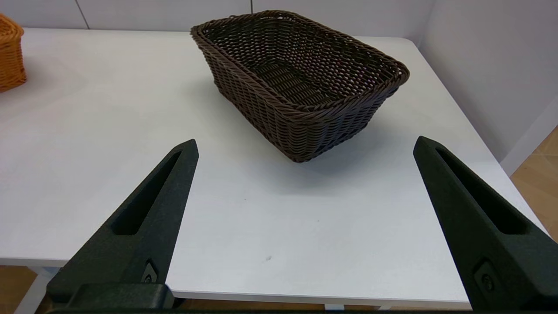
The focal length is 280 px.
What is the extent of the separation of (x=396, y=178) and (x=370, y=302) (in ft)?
0.50

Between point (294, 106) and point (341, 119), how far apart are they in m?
0.06

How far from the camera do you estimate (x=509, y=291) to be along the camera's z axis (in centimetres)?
6.6

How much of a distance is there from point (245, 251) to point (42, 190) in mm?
241

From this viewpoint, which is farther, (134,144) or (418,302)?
(134,144)

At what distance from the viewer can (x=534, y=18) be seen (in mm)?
369

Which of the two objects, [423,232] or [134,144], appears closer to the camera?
[423,232]

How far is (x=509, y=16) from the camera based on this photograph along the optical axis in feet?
1.34

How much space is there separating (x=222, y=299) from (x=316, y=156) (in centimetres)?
18.9

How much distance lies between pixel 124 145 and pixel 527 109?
0.53m

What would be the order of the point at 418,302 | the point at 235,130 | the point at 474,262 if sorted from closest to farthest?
the point at 474,262 → the point at 418,302 → the point at 235,130

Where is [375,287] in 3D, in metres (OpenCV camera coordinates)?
(0.081, 0.109, 0.237)

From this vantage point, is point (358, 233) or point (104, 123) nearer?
point (358, 233)

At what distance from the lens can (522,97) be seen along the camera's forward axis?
381mm

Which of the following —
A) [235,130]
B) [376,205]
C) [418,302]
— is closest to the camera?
[418,302]

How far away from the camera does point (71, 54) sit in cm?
56.7

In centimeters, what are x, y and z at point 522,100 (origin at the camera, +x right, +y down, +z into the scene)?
(33.0, -7.9, 38.1)

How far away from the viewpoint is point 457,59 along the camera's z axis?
524 mm

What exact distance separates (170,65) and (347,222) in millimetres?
447

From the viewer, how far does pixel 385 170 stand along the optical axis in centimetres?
34.1

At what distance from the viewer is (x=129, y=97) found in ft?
1.47

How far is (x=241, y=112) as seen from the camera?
16.40 inches

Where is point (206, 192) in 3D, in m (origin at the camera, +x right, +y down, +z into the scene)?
(-0.080, 0.037, 0.310)
